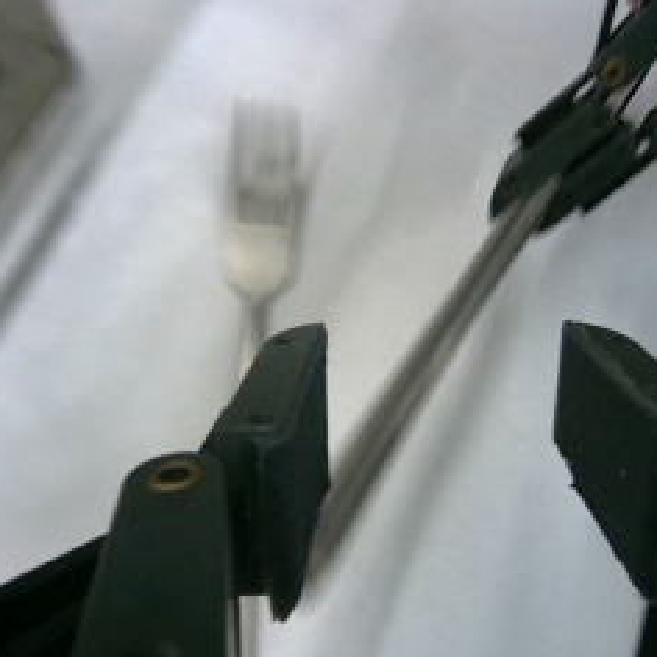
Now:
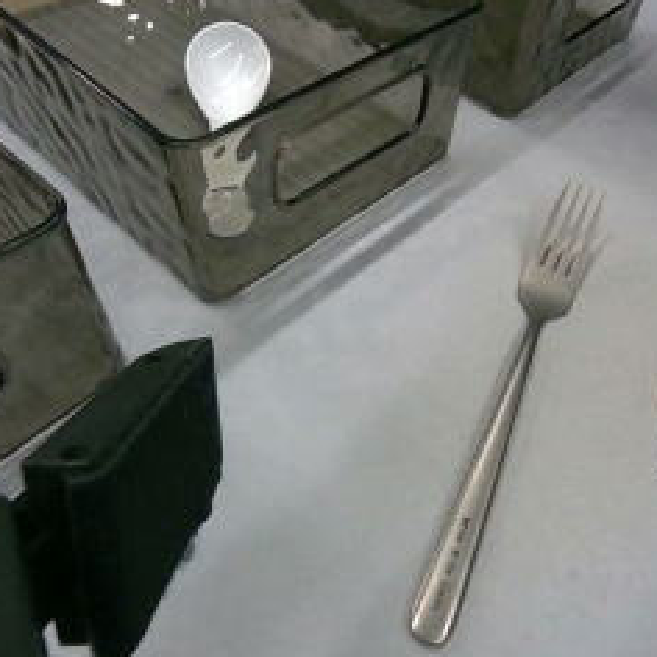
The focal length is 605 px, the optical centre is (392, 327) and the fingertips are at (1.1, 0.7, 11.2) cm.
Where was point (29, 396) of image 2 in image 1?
out of view
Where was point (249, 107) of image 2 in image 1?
out of view
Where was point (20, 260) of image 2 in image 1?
out of view
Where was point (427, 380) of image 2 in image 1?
[145, 437]
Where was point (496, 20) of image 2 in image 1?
out of view
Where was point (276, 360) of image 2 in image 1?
out of view
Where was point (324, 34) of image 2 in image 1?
out of view
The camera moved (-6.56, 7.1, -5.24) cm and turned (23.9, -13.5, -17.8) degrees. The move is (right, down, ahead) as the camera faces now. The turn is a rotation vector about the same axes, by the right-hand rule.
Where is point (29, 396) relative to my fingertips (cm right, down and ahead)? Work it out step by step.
In image 1: out of view, so can't triangulate
Estimated depth ≈ 18.2 cm
Right of the camera = (x - centre x) * depth / focal length = (29 - 392) * 18.2 / 605 = -10.9 cm
Down from the camera = (y - centre y) * depth / focal length = (396 - 327) * 18.2 / 605 = 2.1 cm
Offset = (right, down, depth) - fingertips = (-10.9, 2.1, 18.2) - (1.1, 0.7, 11.2) = (-12.0, 1.4, 7.0) cm
Between the fingers? no
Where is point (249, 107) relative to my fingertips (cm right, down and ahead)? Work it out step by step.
In image 1: out of view, so can't triangulate
Estimated depth ≈ 29.2 cm
Right of the camera = (x - centre x) * depth / focal length = (249 - 392) * 29.2 / 605 = -6.9 cm
Down from the camera = (y - centre y) * depth / focal length = (107 - 327) * 29.2 / 605 = -10.6 cm
Offset = (right, down, depth) - fingertips = (-6.9, -10.6, 29.2) - (1.1, 0.7, 11.2) = (-8.0, -11.3, 18.0) cm
Between the fingers? no
